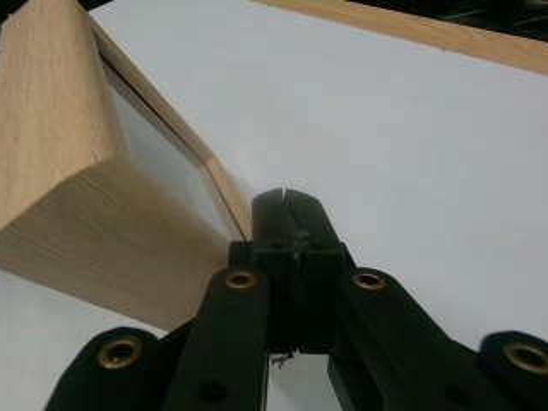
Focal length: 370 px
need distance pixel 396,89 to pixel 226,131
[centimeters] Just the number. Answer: 13.0
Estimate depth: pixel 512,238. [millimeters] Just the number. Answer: 190
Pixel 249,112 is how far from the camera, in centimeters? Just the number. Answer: 27.7
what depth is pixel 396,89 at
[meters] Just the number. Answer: 0.283
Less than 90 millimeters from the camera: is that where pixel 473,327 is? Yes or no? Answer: No
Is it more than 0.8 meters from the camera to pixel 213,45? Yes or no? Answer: No
